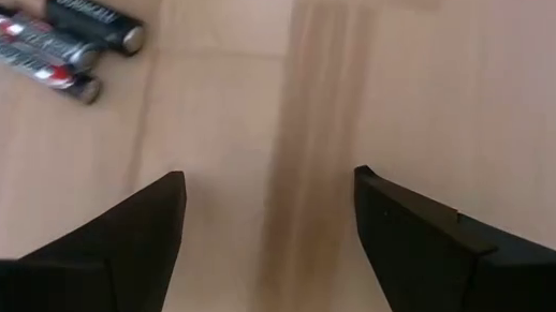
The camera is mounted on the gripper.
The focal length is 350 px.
In end-effector terms, how much left/right and up/down until the tool tip points at the silvery-grey battery @ (78,86) (cm)? Answer in a sentence.

The alignment correction needed for the silvery-grey battery @ (78,86) in the gripper's own frame is 6.6 centimetres left and 2.8 centimetres up.

camera to the silvery-grey battery @ (78,86) distance pls
(Unit: cm) Answer in a sentence.

In this image, the depth of the silvery-grey battery @ (78,86) is roughly 11.9 centimetres.

